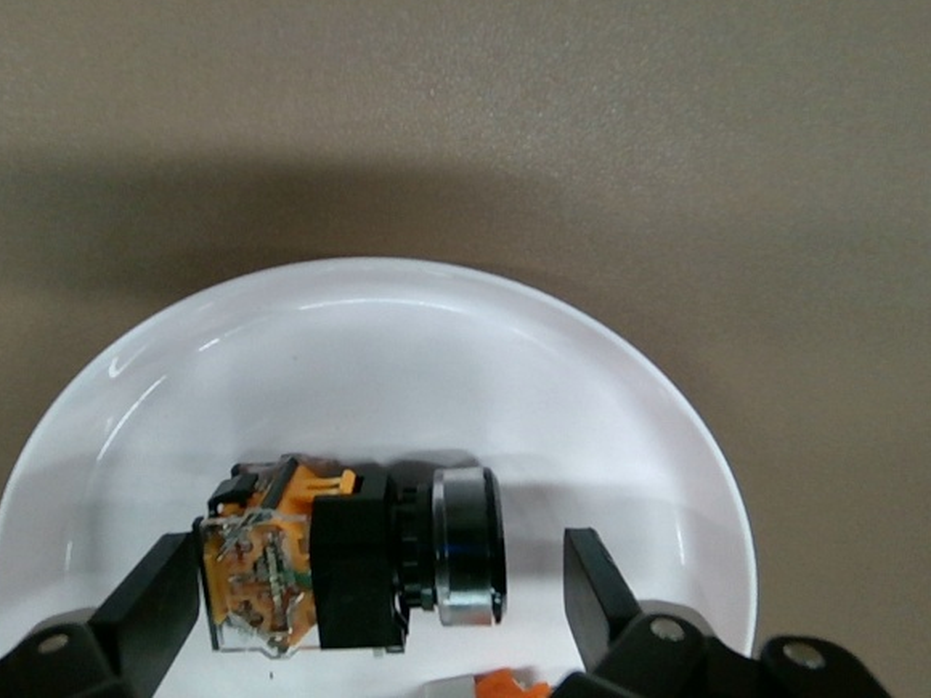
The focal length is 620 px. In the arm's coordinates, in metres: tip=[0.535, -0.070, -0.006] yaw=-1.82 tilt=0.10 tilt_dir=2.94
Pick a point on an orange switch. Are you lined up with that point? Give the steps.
Orange switch: at (336, 554)
Where the gripper would land: (379, 541)
Error right in the picture: about -0.008 m
Error up in the picture: about 0.015 m, ignoring height (the point only appears below the landing spot because of the viewpoint)
Picture right, in the arm's axes = (cos(yaw), sin(yaw)) = (cos(-1.82), sin(-1.82)) = (-0.247, -0.969)
Picture up, in the arm's axes = (-sin(yaw), cos(yaw)) = (0.969, -0.247)
Move = error right * picture right + error up * picture up = -0.008 * (-0.247, -0.969) + 0.015 * (0.969, -0.247) = (0.017, 0.004) m
New position = tip + move = (0.535, -0.070) + (0.017, 0.004) = (0.552, -0.066) m
Length of the move = sqrt(0.017^2 + 0.004^2) = 0.017 m
Lined up (within 0.02 m)? 0.017 < 0.02, so yes
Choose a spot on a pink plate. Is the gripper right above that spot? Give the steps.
Pink plate: at (368, 345)
Where the gripper would land: (379, 541)
Error right in the picture: about -0.001 m
Error up in the picture: about 0.054 m
Picture right, in the arm's axes = (cos(yaw), sin(yaw)) = (cos(-1.82), sin(-1.82)) = (-0.247, -0.969)
Picture up, in the arm's axes = (-sin(yaw), cos(yaw)) = (0.969, -0.247)
Move = error right * picture right + error up * picture up = -0.001 * (-0.247, -0.969) + 0.054 * (0.969, -0.247) = (0.053, -0.012) m
New position = tip + move = (0.535, -0.070) + (0.053, -0.012) = (0.588, -0.082) m
Length of the move = sqrt(0.053^2 + (-0.012)^2) = 0.054 m
Lined up (within 0.02 m)? 0.054 >= 0.02, so no
